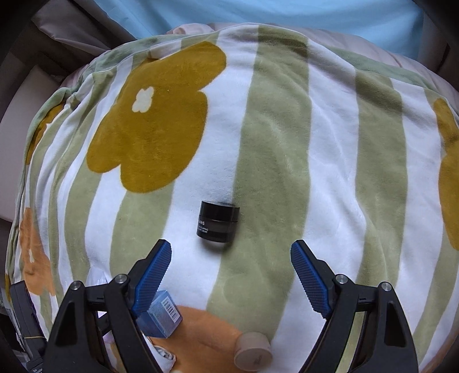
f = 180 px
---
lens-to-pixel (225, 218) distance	15.2 cm
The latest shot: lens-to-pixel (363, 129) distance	15.3 cm
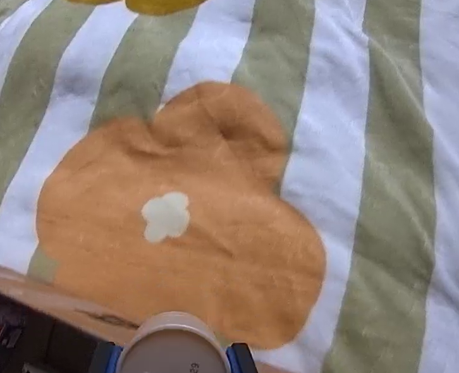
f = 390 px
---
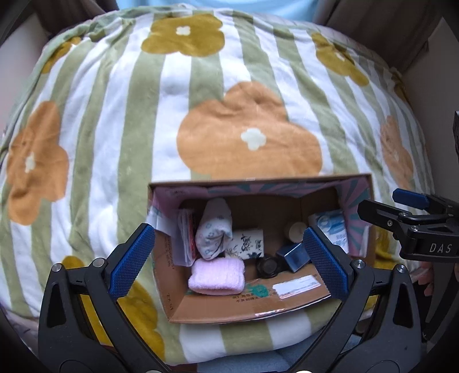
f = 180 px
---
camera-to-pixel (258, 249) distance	27.7 cm
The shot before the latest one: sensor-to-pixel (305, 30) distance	41.6 cm
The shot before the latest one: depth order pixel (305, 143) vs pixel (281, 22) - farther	pixel (281, 22)
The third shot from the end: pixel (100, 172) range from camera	22.8 cm
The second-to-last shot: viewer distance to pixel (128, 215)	33.6 cm
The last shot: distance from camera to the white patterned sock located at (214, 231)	24.0 cm
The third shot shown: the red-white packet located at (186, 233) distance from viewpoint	24.7 cm
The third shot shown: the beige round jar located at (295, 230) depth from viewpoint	28.4 cm
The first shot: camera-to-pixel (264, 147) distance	17.3 cm
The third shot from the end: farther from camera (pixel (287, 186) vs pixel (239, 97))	pixel (239, 97)
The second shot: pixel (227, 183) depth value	34.6 cm
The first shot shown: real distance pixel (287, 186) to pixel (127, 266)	20.5 cm
